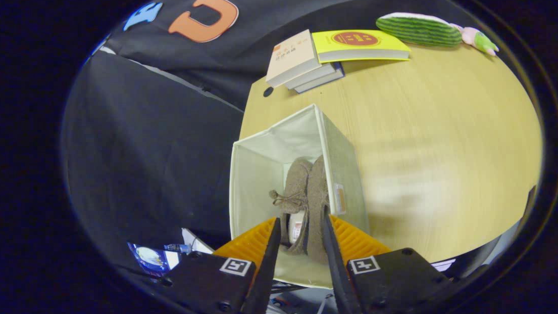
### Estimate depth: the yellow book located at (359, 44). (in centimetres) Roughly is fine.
Its depth is about 31 cm.

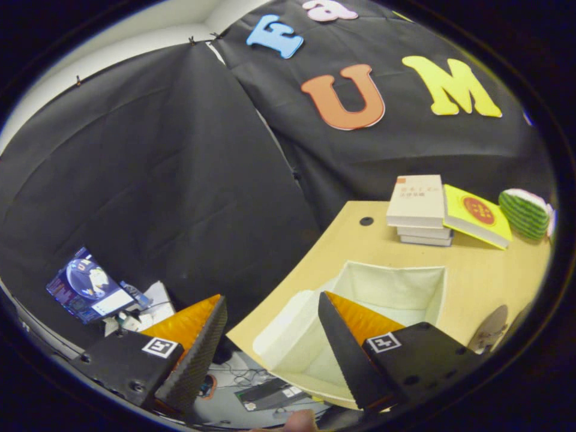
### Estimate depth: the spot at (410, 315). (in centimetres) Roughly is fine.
Its depth is about 32 cm.

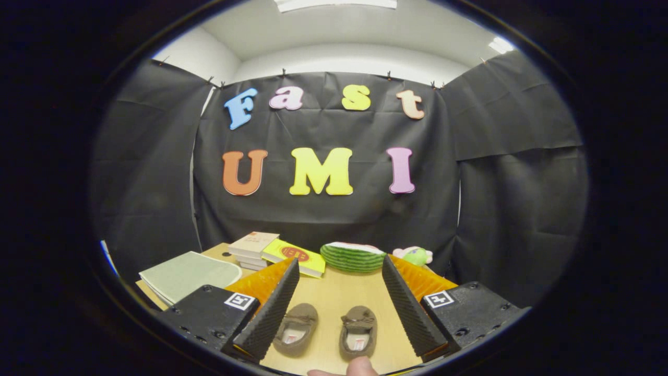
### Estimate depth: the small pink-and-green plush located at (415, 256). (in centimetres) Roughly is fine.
Its depth is about 64 cm.

